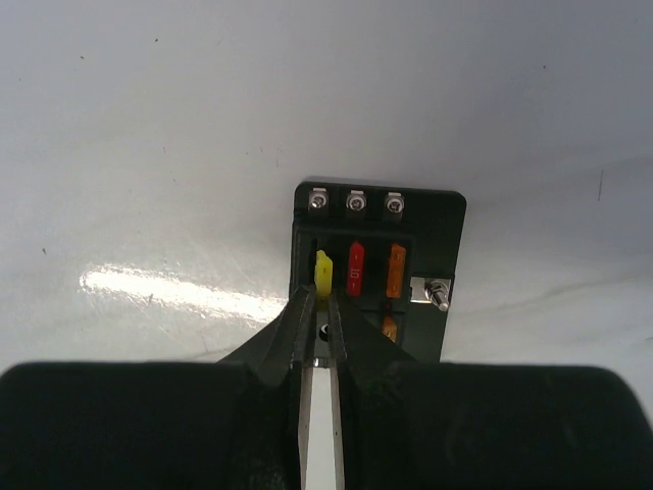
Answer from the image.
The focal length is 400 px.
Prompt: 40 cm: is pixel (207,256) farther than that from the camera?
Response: No

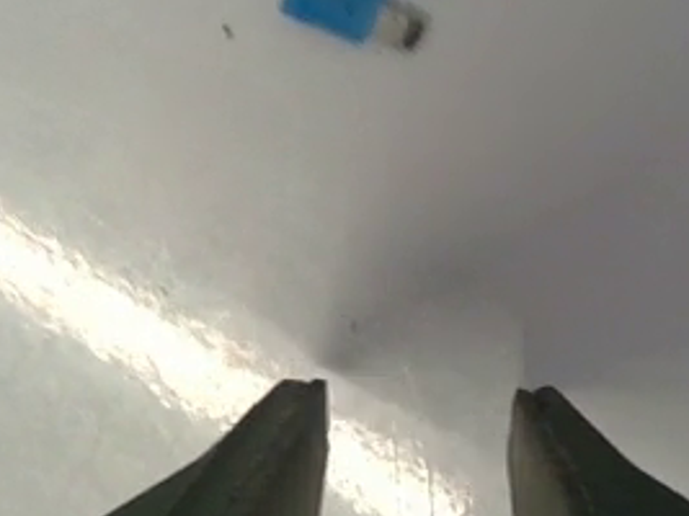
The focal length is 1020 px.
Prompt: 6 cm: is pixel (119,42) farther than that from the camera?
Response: Yes

